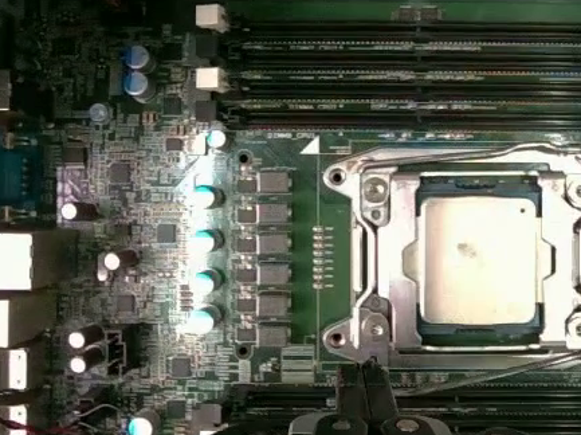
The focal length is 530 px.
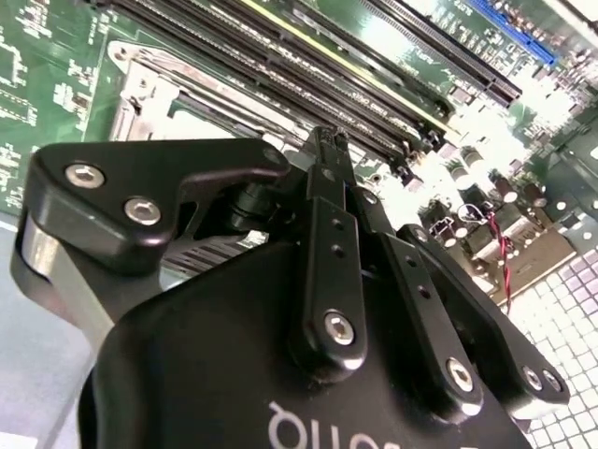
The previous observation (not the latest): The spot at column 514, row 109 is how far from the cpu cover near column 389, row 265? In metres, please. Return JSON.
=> {"answer_m": 0.069}
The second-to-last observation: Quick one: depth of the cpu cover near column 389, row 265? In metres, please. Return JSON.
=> {"answer_m": 0.175}
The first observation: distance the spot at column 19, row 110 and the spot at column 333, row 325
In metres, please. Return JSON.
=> {"answer_m": 0.122}
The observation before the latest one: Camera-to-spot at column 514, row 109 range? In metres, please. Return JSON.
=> {"answer_m": 0.176}
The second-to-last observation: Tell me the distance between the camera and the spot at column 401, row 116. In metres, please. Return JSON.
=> {"answer_m": 0.178}
